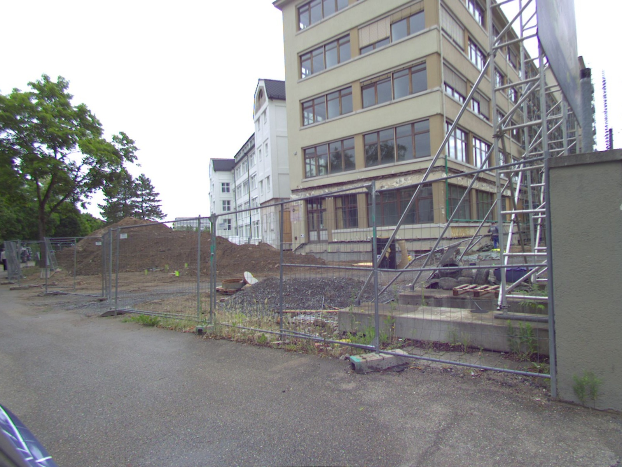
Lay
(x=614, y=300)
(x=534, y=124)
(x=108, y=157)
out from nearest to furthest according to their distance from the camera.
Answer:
(x=614, y=300) → (x=534, y=124) → (x=108, y=157)

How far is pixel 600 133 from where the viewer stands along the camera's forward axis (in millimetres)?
3067

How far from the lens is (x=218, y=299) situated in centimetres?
1077

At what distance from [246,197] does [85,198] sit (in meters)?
47.2

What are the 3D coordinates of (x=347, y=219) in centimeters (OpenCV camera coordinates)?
(278, -101, 2929)

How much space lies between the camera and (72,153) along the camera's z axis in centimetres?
2483

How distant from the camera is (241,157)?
7673 cm

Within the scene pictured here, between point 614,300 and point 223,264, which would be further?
point 223,264

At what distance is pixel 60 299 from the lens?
45.5 ft

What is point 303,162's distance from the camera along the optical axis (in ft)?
105

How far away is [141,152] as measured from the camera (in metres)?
25.9

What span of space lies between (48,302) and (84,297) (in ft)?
4.77

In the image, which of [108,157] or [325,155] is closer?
[108,157]

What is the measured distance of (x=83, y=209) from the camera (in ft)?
92.3

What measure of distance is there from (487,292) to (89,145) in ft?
76.1

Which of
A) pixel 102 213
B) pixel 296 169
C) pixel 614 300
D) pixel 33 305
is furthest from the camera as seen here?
pixel 102 213

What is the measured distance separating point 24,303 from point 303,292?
9938 mm

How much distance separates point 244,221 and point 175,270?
53.7 m

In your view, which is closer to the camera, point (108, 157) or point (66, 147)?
point (108, 157)

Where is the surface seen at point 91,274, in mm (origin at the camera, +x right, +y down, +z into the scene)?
(-12755, 2303, 22883)

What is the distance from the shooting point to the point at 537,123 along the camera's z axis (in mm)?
4401

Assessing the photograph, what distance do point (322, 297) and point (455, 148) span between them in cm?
2181

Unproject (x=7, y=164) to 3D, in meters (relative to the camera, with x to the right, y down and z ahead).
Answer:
(-17.52, -3.87, 22.83)
